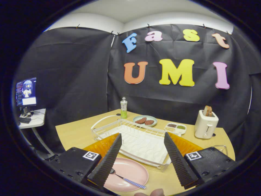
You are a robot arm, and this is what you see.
Compute the depth of pixel (x=215, y=120) in camera coordinates. Answer: Looks like 11.8 in.
Distance, the white toaster at (x=205, y=123) to the wooden table at (x=76, y=133)? Answer: Straight line: 32.1 in.
what depth is pixel (x=185, y=93) at Answer: Somewhere near 28.0 in.
Which one is less deep in the scene, the wooden table at (x=76, y=133) or the green bottle at (x=123, y=108)? Answer: The wooden table is nearer the lens.
How far from the camera would you say the small divided tray at (x=175, y=128) is? Answer: The depth is 21.6 in.
If I'm looking through this camera, how far away is pixel (x=165, y=66)? Answer: 31.4 in or so.
